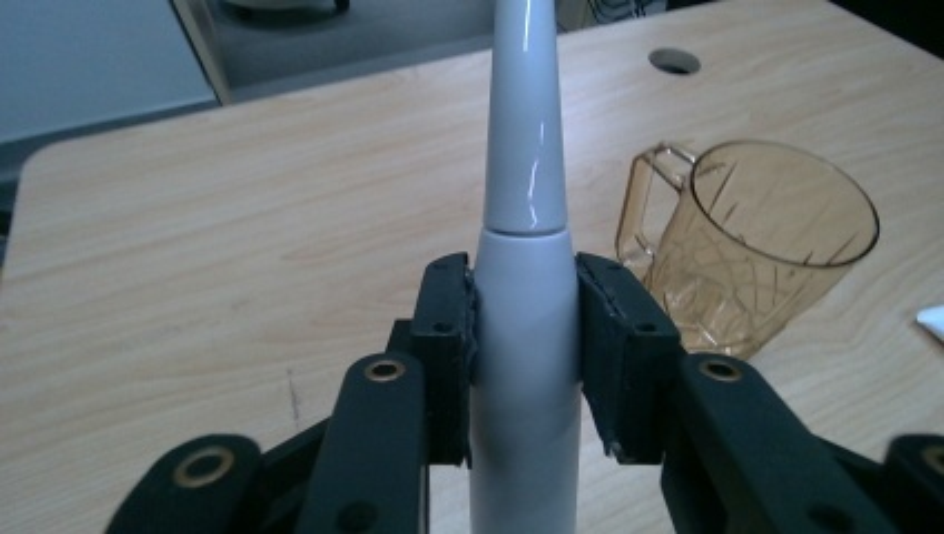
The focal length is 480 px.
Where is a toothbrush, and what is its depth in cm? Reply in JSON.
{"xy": [524, 290], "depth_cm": 8.9}
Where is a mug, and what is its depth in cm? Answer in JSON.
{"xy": [755, 252], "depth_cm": 18.4}
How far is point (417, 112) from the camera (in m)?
0.40
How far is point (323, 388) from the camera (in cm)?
25.4
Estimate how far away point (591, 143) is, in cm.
38.0
